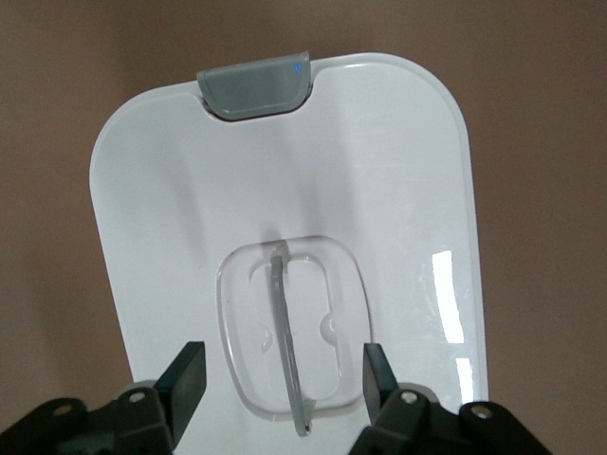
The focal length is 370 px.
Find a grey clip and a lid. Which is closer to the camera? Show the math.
Grey clip: at (275, 85), depth ≈ 20.4 cm
Lid: at (285, 239), depth ≈ 22.6 cm
Comparison: 20.4 < 22.6
Closer: grey clip
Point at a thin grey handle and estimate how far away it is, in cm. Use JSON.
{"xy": [300, 408], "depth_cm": 24.6}
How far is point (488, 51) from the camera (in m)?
0.337
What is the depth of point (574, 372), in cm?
38.6
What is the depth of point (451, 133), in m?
0.207
